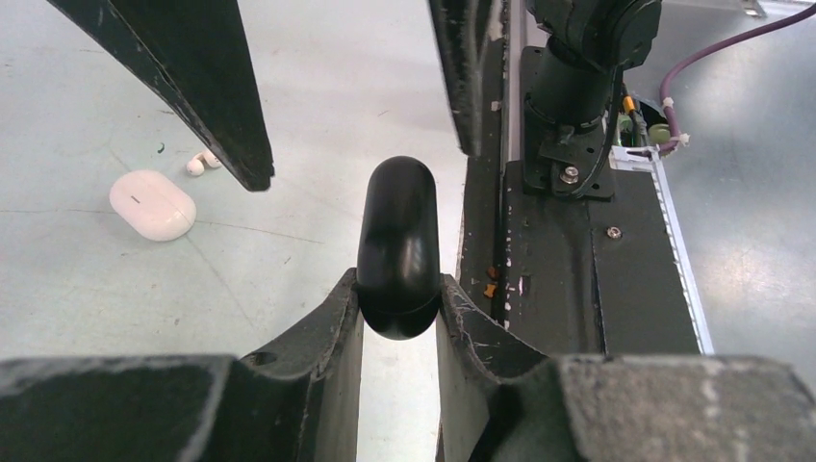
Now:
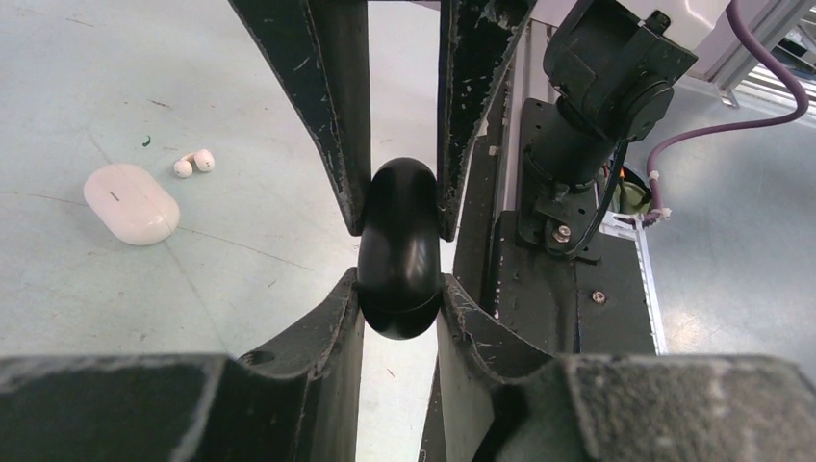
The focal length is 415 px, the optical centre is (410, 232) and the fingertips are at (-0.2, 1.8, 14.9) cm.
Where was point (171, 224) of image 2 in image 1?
[190, 219]
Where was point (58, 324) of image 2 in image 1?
[104, 318]
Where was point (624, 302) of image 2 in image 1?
[642, 235]
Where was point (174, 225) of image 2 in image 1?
[192, 219]
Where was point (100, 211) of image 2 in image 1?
[127, 215]
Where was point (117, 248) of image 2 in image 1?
[146, 247]
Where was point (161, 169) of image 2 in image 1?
[176, 171]
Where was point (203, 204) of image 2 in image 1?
[217, 197]
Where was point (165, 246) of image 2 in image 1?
[187, 239]
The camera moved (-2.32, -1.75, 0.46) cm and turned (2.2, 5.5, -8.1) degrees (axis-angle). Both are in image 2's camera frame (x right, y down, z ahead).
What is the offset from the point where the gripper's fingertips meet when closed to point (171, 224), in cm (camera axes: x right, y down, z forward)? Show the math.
Same point in image 1: (190, 219)
Lens distortion: small
With the camera's turn undone = (190, 219) rotated by (-2.2, -5.5, 8.1) degrees = (140, 199)
Parallax in x = 140 - 171 = -31 px
Pixels from centre = 140 - 410 = -270 px
Depth = (focal length * move right - pixels from centre * move ahead) / parallax = (415 * (-2.32) - (-270) * 0.46) / (-31) = (-962.8 - (-124.2)) / (-31) = -838.6 / (-31) = 27.1 cm
Right of the camera ≈ -15.8 cm
Down from the camera ≈ -0.5 cm
From the fingertips = (right, down, depth) - fingertips = (-15.8, -0.5, 27.1) - (-0.2, 1.8, 14.9) = (-15.6, -2.3, 12.2) cm
If I closed now, would that point be between the fingertips? no
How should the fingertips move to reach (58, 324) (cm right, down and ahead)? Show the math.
Same point in image 1: (104, 318)
Lens distortion: small
With the camera's turn undone = (104, 318) rotated by (-2.2, -5.5, 8.1) degrees = (24, 291)
Parallax in x = 24 - 58 = -34 px
Pixels from centre = 24 - 410 = -386 px
Depth = (focal length * move right - pixels from centre * move ahead) / parallax = (415 * (-2.32) - (-386) * 0.46) / (-34) = (-962.8 - (-177.56)) / (-34) = -785.24 / (-34) = 23.1 cm
Right of the camera ≈ -19.9 cm
Down from the camera ≈ 5.2 cm
From the fingertips = (right, down, depth) - fingertips = (-19.9, 5.2, 23.1) - (-0.2, 1.8, 14.9) = (-19.7, 3.4, 8.2) cm
If I closed now, would that point be between the fingertips? no
